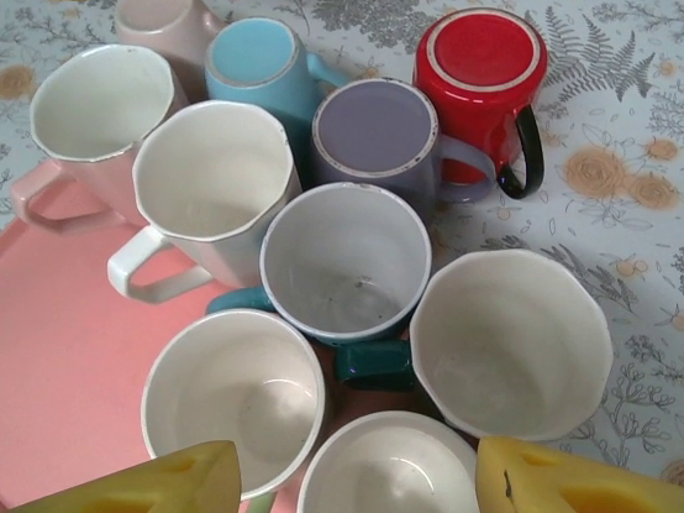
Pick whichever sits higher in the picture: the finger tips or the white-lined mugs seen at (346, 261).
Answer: the white-lined mugs seen at (346, 261)
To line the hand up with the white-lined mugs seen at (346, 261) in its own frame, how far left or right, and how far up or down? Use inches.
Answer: left by 0.1in; down by 1.8in
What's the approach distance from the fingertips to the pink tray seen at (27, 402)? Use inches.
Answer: 7.3in
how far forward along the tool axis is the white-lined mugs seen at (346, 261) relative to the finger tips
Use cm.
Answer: 20.6cm
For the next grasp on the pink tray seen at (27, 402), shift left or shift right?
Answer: left
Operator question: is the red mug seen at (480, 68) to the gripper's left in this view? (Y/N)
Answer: N
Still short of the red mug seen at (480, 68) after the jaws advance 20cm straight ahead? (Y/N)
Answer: Y
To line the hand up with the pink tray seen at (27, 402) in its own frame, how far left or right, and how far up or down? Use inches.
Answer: left by 8.5in; down by 5.5in
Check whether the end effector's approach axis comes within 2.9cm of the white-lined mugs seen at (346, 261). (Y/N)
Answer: N
